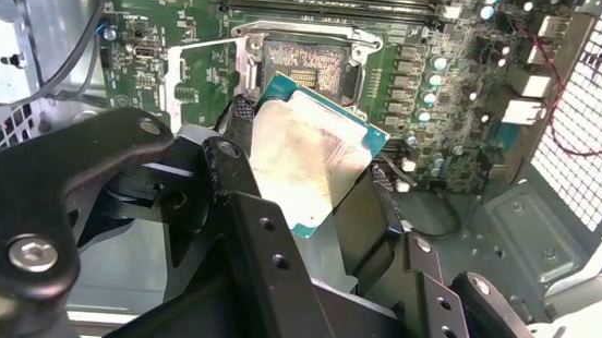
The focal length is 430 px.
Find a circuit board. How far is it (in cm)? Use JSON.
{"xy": [393, 17], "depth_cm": 28.3}
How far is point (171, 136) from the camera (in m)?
0.10
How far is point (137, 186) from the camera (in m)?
0.10
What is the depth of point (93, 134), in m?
0.09
